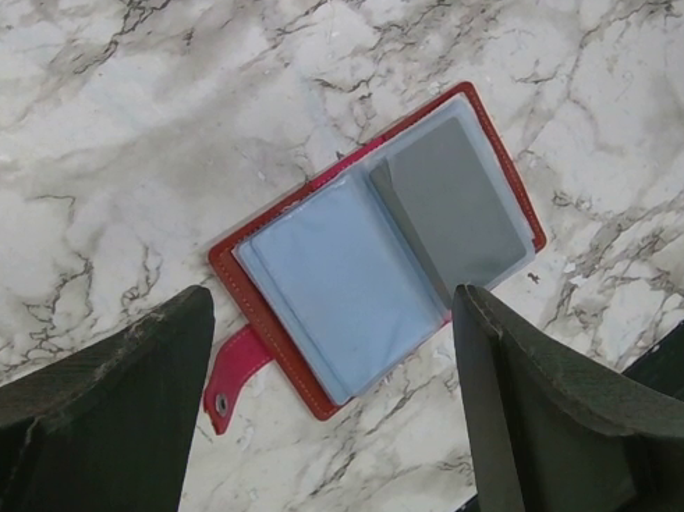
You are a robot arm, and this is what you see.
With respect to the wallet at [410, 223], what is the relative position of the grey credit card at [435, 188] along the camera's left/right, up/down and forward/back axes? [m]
0.013m right, 0.017m up, 0.002m forward

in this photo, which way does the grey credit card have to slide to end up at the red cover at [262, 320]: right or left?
left

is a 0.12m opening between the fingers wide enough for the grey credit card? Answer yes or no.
yes

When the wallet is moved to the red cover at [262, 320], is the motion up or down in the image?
down

